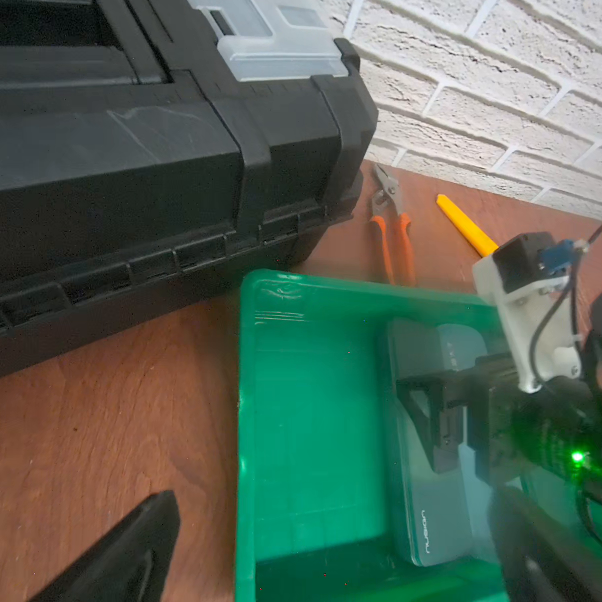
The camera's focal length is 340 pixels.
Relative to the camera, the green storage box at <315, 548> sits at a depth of 10.3 inches.
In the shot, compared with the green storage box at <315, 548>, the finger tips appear higher.
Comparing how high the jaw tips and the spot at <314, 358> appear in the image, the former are lower.
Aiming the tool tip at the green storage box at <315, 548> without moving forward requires 0.6 inches to the left and 7.3 inches down.
